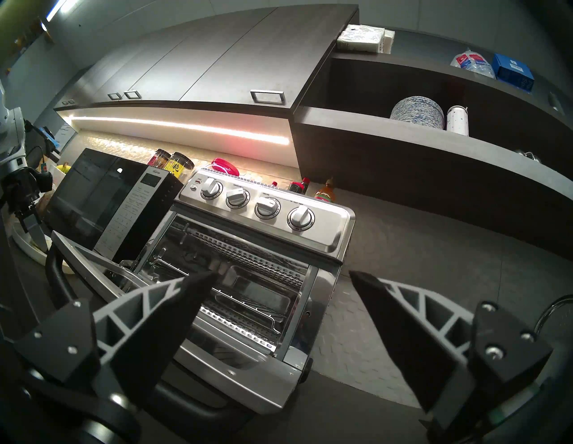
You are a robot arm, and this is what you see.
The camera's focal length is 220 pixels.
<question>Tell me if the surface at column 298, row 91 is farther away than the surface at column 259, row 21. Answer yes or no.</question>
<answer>No.</answer>
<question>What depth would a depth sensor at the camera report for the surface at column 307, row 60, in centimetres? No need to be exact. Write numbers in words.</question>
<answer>Sixty-nine centimetres.</answer>
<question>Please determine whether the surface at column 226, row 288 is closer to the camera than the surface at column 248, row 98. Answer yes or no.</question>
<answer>Yes.</answer>
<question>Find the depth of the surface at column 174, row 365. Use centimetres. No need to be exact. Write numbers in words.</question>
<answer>Seventeen centimetres.</answer>
